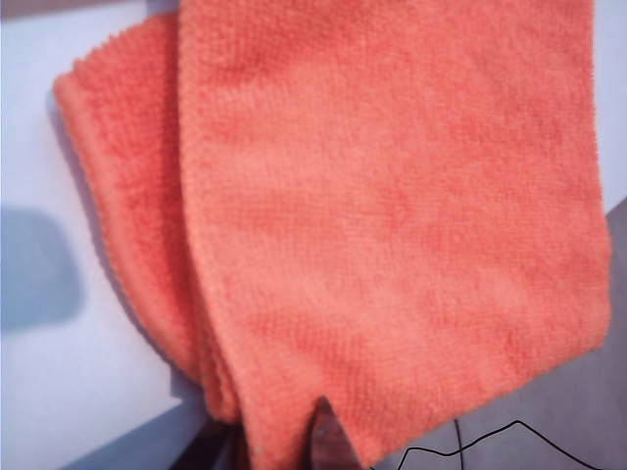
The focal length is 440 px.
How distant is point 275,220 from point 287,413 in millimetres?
44

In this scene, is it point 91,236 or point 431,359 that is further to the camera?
point 431,359

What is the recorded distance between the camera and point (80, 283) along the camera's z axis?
0.320 feet

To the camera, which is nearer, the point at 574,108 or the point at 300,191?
the point at 300,191

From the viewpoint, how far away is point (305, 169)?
112 mm

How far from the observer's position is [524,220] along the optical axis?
6.01 inches

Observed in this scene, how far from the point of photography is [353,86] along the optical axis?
0.409ft

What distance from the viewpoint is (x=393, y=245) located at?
0.127 m

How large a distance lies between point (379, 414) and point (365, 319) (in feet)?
0.076

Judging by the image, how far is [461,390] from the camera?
0.127m

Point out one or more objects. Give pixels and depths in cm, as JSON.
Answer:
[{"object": "rag", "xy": [392, 216], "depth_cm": 12.7}]

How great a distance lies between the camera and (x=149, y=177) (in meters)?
0.100

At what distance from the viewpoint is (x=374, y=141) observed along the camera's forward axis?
126 millimetres

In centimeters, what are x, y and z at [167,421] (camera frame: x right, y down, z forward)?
(-3.6, 4.3, 10.3)

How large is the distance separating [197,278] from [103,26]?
0.063 metres

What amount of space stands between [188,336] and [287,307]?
0.075ft

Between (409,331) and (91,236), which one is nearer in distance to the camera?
(91,236)

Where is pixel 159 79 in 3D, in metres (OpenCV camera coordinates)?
(-0.036, -0.035, 0.100)
